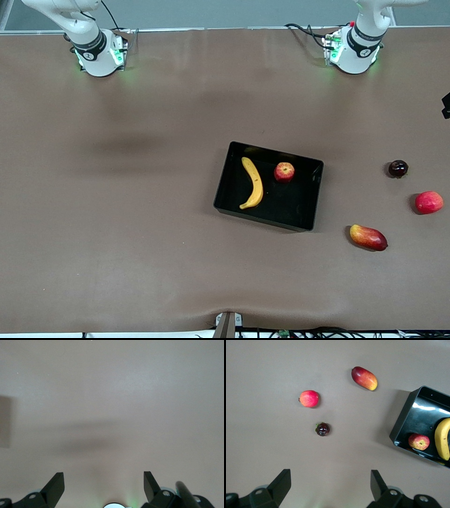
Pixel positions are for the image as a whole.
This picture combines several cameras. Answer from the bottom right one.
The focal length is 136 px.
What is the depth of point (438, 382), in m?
0.565
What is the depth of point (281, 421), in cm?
64.9
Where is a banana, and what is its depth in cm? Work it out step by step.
Pixel: (442, 438)
Opposite edges: (442, 420), (442, 458)
Apparent size = 458 − 420 = 38 px
Physical size ≈ 16.1 cm
Depth = focal length × physical size / apparent size = 136 × 16.1 / 38 = 57.6 cm
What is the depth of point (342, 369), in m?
0.590
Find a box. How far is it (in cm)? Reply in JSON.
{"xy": [403, 420], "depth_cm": 52.4}
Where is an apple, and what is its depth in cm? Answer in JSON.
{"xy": [419, 442], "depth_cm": 54.0}
